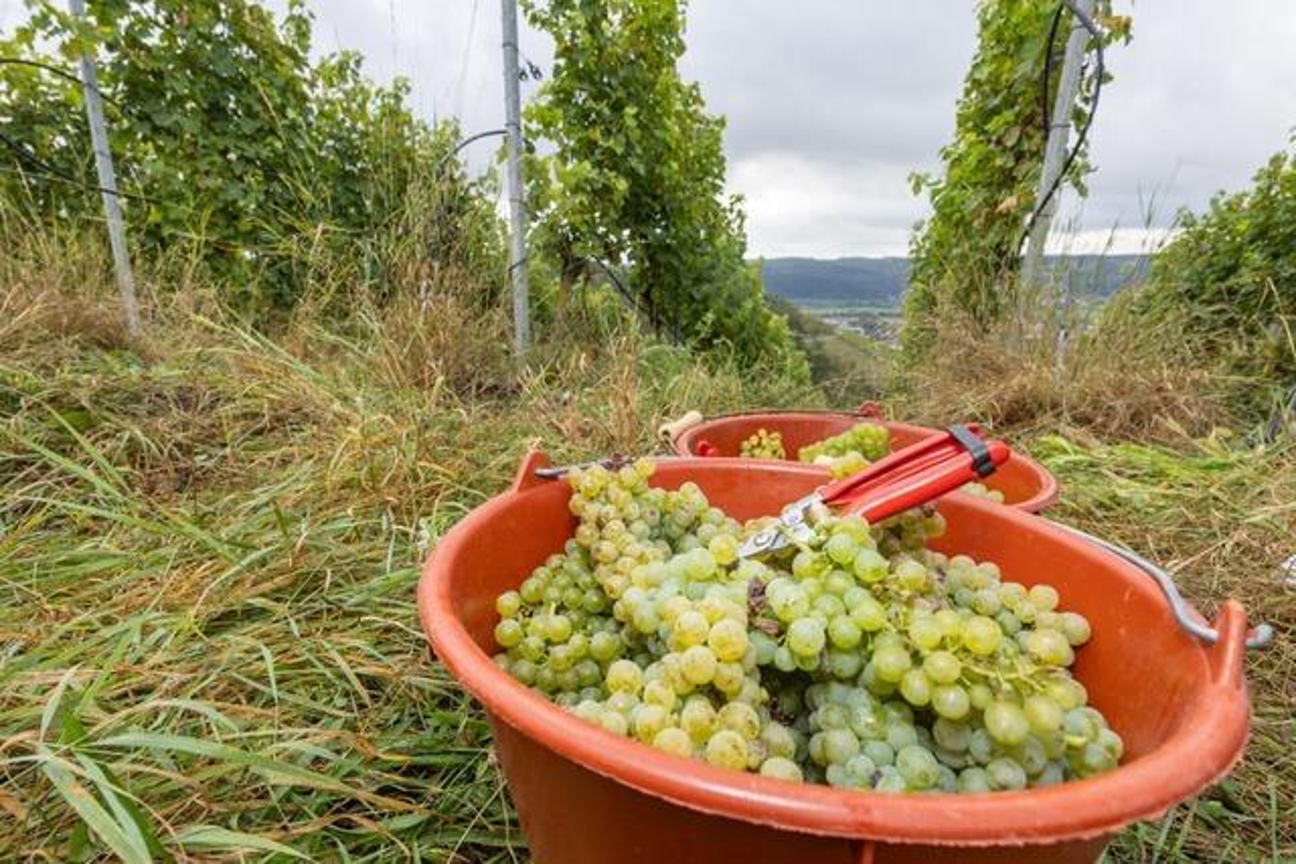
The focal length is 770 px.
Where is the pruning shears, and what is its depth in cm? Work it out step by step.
Position in the image: (889, 484)
Edge pixels: (740, 547), (1001, 442)
Apparent size = sqrt((1001 - 740)^2 + (547 - 442)^2) = 281 px
Physical size: about 16.1 cm
Distance from the camera = focal length * physical size / apparent size = 770 * 16.1 / 281 = 44.1 cm
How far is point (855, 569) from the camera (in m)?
0.385
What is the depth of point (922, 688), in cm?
33.9
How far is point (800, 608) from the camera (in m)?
0.368
